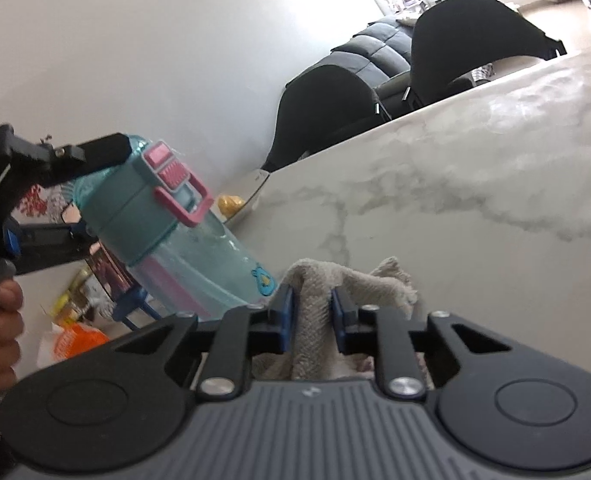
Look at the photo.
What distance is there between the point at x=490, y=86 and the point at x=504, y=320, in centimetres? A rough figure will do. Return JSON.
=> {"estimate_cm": 32}
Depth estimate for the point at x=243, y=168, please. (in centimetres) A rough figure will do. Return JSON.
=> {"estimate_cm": 115}
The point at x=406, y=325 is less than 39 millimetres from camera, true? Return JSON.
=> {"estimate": false}
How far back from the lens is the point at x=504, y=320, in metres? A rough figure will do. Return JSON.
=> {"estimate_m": 0.13}
